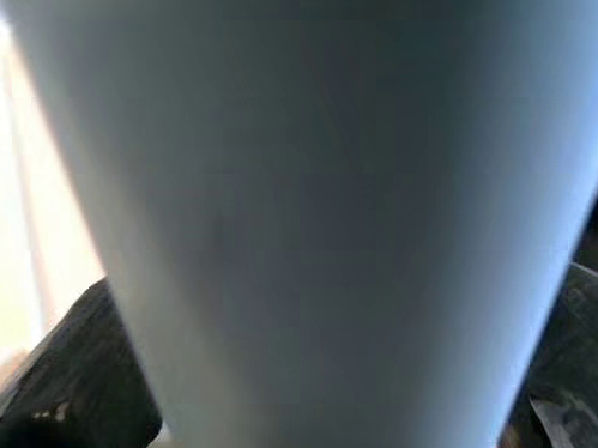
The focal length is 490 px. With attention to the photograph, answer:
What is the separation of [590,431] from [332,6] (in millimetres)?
63

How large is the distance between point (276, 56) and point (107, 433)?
53 millimetres

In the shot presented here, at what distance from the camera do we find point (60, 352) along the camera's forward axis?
62 mm

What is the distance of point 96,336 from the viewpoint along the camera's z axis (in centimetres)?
6.4

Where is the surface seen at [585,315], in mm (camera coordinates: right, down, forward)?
(39, 12, 65)

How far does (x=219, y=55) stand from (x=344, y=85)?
1.2 cm

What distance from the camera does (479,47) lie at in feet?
0.159

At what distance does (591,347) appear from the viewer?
0.064m

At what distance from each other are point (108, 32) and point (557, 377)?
7.4 cm

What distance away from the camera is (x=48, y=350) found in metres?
0.063

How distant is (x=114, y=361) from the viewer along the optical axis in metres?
0.064

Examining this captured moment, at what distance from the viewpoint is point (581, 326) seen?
6.5cm

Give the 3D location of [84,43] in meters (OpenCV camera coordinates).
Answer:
(-0.027, -0.022, 0.060)

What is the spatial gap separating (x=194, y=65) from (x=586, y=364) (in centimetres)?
6.2

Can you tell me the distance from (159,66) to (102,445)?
0.049 meters

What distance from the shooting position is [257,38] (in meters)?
0.046

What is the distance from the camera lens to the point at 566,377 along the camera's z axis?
67 millimetres

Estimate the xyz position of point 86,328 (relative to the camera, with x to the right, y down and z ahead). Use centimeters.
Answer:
(-2.8, 1.4, 6.5)
